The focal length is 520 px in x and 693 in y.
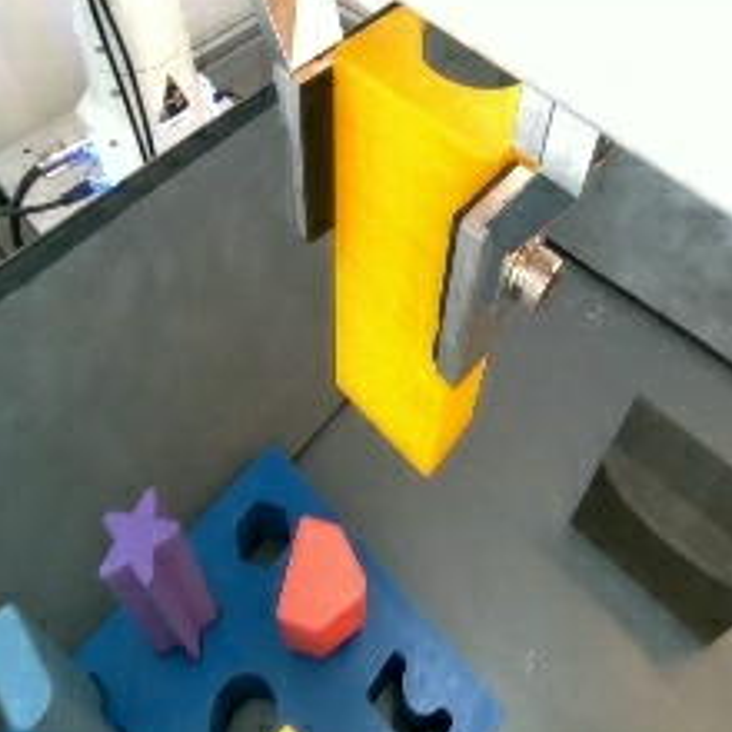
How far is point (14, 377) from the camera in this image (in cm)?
35.5

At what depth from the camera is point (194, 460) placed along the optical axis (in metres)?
0.423

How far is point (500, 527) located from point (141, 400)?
12.10 inches

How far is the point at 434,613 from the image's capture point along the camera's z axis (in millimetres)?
414

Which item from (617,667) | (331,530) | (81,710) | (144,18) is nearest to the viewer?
(81,710)

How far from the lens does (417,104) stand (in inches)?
4.84

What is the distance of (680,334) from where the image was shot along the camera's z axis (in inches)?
22.01

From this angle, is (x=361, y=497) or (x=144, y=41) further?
(x=144, y=41)

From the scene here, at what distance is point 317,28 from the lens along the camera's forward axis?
0.430 ft

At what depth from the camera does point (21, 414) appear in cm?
35.6

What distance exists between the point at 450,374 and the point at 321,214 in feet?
0.174

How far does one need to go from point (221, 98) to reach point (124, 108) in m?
0.160

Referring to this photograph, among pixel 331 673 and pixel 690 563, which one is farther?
pixel 690 563

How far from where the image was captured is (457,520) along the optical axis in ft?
1.486

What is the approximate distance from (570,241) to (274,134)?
349 mm

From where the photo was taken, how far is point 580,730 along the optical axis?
37.3 centimetres

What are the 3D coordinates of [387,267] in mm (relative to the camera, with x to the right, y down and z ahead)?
(6, -22, 154)

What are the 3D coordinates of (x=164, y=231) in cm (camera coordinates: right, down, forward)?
(-16.1, -8.1, 41.4)

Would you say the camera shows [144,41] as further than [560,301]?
No

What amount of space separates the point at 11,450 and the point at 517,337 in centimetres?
45.9

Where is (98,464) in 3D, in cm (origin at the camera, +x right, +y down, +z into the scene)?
(-20.0, 5.5, 38.3)

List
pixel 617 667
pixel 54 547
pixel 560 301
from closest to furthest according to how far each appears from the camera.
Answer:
pixel 54 547 < pixel 617 667 < pixel 560 301

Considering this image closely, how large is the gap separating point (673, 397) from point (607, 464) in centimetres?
17.5
